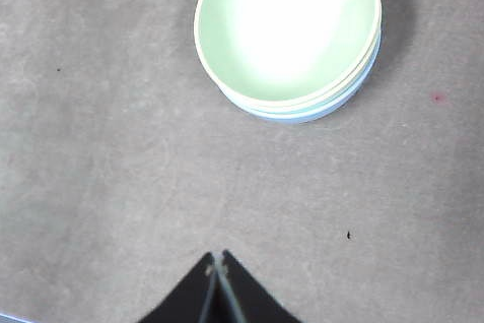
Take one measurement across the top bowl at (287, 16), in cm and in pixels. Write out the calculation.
Physical size ≈ 13.6 cm
Edge pixels: (195, 21), (379, 21)
Size in the image = 379 - 195 = 184 px
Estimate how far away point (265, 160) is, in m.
0.41
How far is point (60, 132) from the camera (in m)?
0.48
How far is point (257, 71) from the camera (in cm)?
42.9
